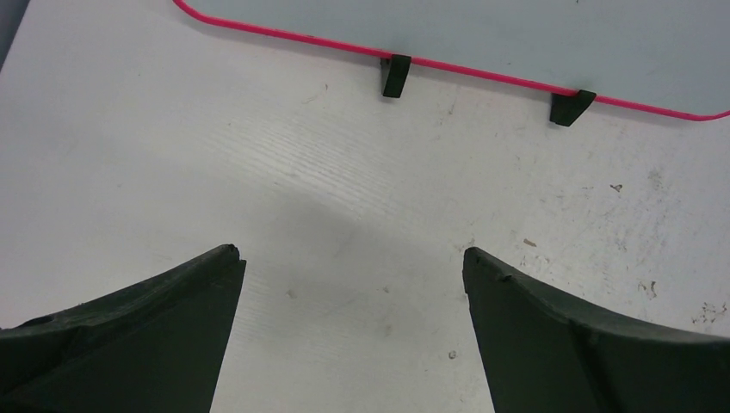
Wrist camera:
How far away along the pointing direction is the whiteboard at 637,51 from the gripper fingertips? 153 millimeters
From the wrist camera, does the whiteboard at 637,51 show up left or right of the gripper? Right
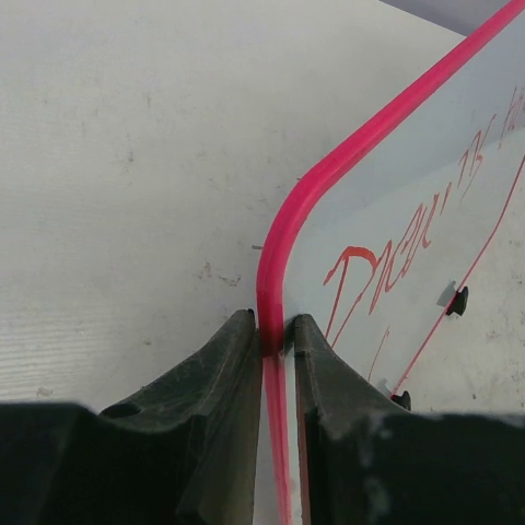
How far away along the pointing direction is the board at 382,230 from the gripper fingertips? 45 millimeters
From the wrist camera, does the board at 382,230 show up left or right of the gripper? Right
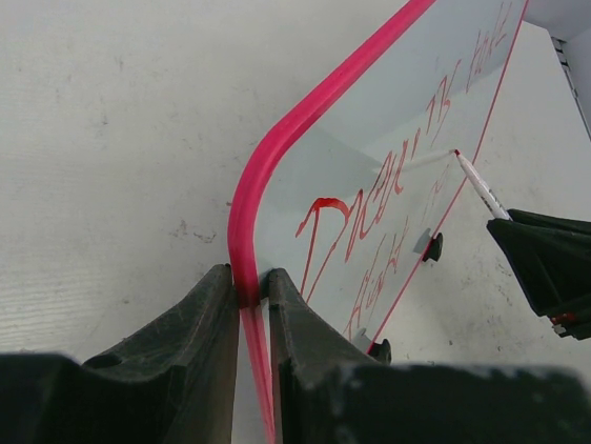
How far away along the pointing direction is the board at 351,182 from the gripper fingertips? 45 millimeters
From the wrist camera, does the board at 351,182 show up left or right of the gripper? Right
